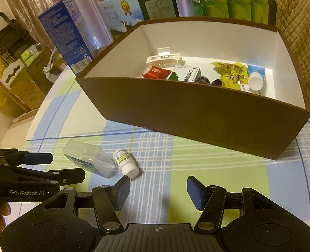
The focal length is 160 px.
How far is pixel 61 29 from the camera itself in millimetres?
374

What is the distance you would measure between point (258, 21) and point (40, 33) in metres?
1.959

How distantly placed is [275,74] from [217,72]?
0.460ft

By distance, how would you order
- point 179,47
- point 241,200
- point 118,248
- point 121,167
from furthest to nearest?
point 179,47 > point 121,167 > point 241,200 > point 118,248

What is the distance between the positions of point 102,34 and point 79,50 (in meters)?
1.103

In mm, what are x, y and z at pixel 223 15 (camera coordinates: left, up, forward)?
(-183, 309, 337)

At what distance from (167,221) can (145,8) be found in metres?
0.471

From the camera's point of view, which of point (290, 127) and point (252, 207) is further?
point (290, 127)

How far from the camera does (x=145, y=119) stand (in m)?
0.267

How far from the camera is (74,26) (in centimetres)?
38.6

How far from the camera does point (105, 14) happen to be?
1.611 ft

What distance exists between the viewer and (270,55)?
0.278 meters

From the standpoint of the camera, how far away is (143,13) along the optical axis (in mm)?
350

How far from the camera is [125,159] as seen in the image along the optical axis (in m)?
0.241

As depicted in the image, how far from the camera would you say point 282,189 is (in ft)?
0.544

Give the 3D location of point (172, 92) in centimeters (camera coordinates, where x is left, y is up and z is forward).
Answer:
(-2.0, 3.9, 18.6)

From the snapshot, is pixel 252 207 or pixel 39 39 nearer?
pixel 252 207

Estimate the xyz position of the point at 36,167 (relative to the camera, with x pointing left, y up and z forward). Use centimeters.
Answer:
(30.9, -9.9, 32.7)

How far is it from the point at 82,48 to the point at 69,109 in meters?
0.213

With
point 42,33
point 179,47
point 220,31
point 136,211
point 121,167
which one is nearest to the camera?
point 136,211

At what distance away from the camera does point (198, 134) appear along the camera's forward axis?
23.6 cm

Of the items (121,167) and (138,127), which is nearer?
(121,167)

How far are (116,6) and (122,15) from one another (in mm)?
42
